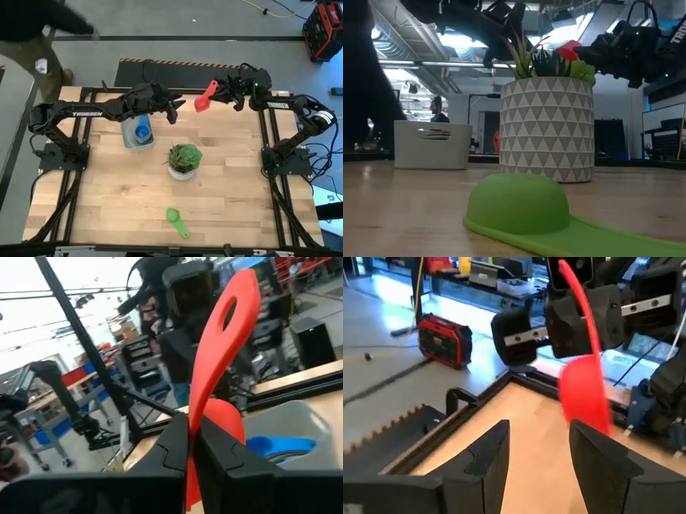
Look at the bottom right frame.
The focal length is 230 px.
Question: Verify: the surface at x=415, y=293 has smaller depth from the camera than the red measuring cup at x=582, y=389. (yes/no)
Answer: No.

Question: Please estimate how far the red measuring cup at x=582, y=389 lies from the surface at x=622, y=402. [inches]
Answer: ~19.6in

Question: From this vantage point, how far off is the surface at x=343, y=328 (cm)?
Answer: 254.2cm or so.

